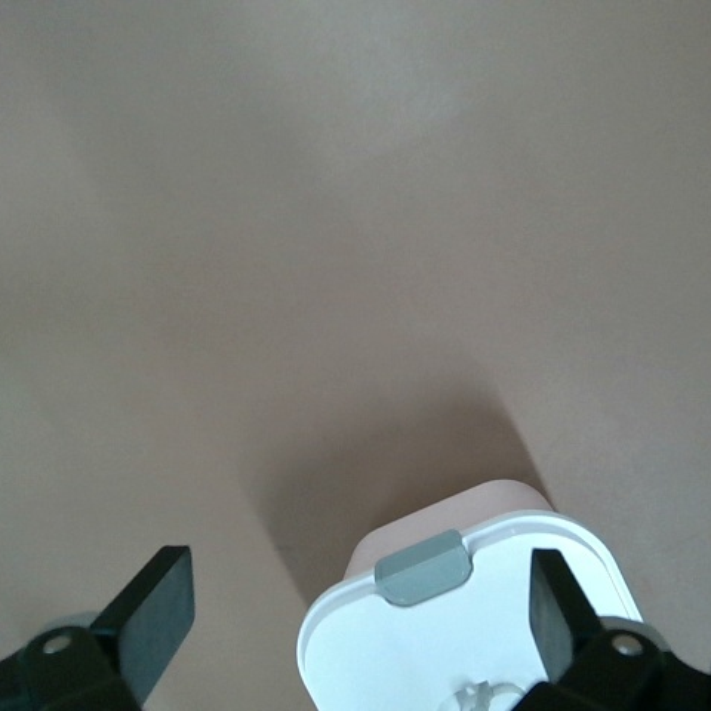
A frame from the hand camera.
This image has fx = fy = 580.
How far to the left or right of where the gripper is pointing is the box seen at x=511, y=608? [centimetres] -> 9 cm right.
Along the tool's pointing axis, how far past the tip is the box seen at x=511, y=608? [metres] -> About 0.22 m.
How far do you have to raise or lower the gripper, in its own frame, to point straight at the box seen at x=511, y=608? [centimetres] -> 13 cm down.
